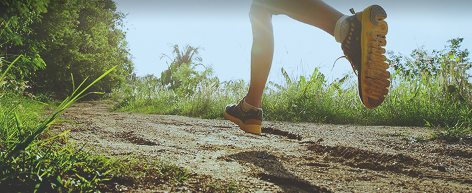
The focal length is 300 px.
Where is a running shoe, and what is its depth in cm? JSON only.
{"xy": [368, 53], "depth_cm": 78.9}
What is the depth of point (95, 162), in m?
0.556
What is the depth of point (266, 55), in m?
0.862
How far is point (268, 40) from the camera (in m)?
0.865
